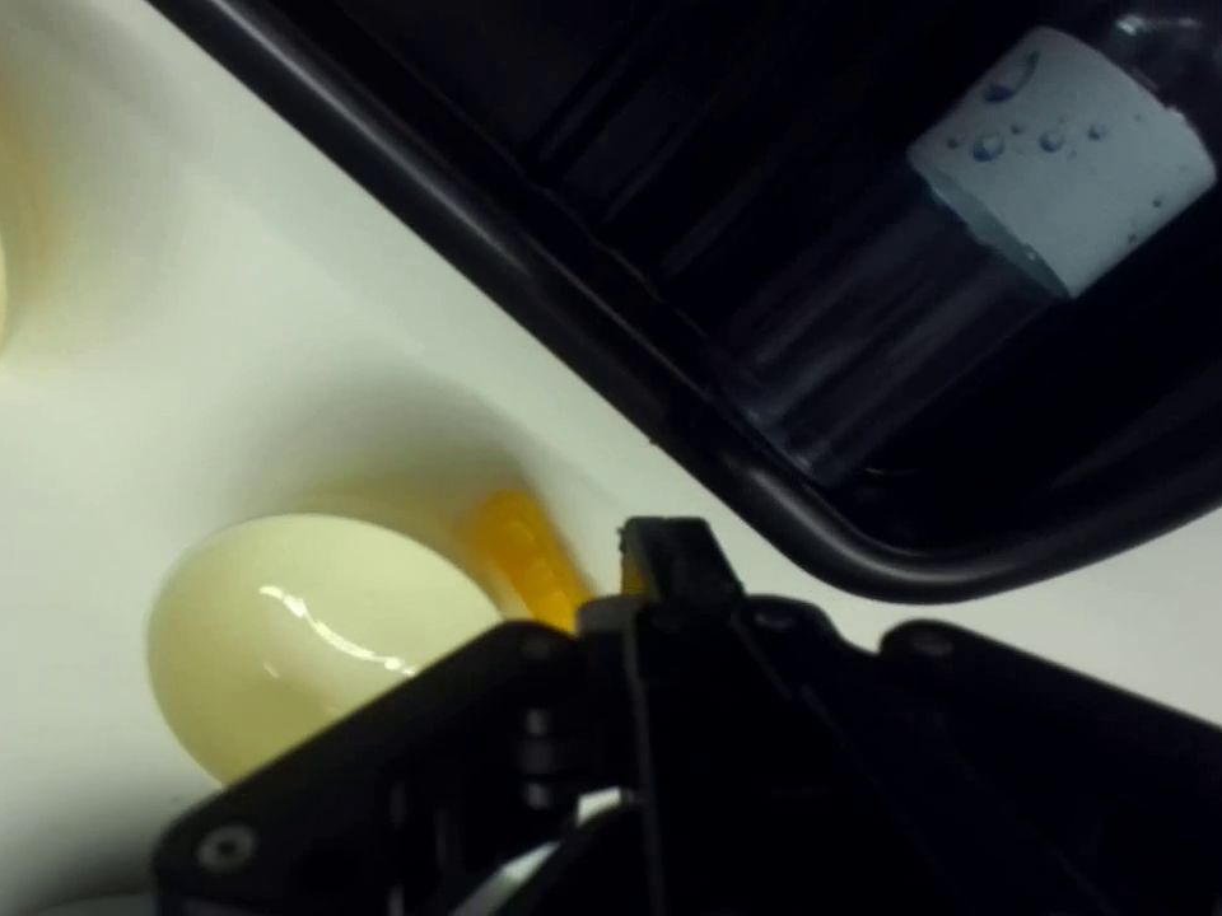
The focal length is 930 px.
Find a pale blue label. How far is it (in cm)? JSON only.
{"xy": [1066, 160], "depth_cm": 13.2}
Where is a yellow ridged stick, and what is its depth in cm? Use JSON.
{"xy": [521, 548], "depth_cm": 20.8}
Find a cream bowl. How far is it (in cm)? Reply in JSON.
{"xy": [309, 622], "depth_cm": 22.9}
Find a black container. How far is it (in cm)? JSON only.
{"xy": [765, 499], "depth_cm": 16.8}
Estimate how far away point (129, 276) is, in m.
0.199
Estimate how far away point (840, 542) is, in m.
0.168
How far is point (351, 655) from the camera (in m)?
0.230
